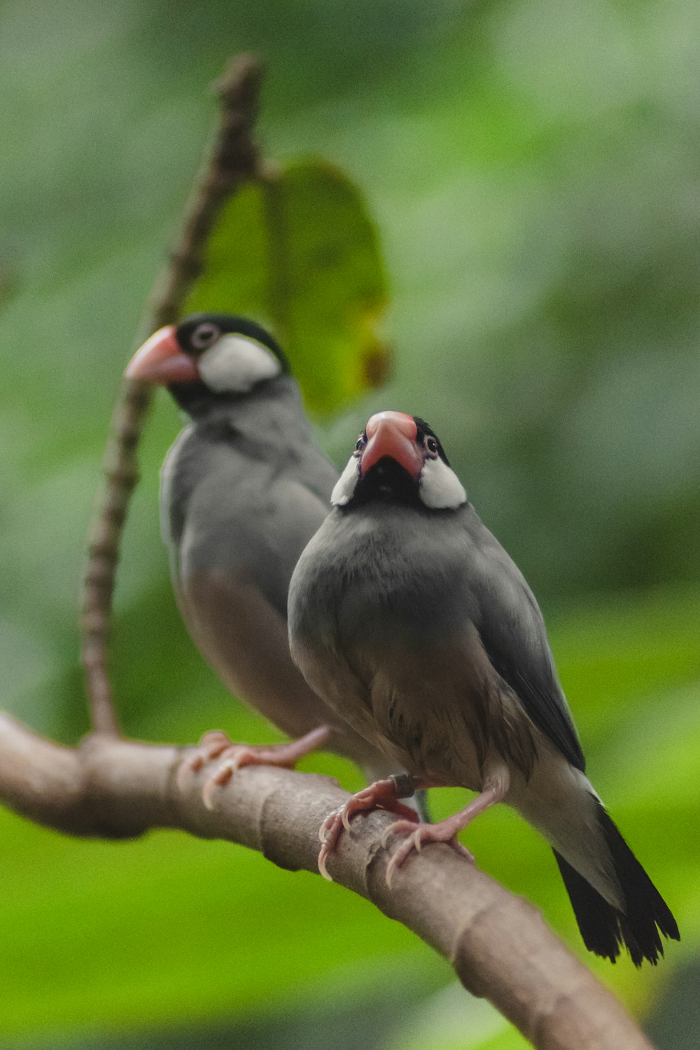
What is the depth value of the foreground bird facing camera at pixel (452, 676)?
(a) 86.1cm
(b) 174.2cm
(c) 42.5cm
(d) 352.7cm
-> c
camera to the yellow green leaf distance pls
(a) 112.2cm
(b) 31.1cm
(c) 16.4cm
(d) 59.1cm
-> d
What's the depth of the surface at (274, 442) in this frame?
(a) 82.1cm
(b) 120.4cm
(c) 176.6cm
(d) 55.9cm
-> d
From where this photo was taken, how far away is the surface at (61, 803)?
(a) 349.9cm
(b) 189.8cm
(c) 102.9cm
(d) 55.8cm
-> d
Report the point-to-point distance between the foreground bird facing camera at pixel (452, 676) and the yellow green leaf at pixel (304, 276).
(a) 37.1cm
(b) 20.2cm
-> b
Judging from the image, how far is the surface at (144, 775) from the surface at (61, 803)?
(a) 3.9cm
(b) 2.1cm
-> a
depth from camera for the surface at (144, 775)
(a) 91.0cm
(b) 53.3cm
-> b
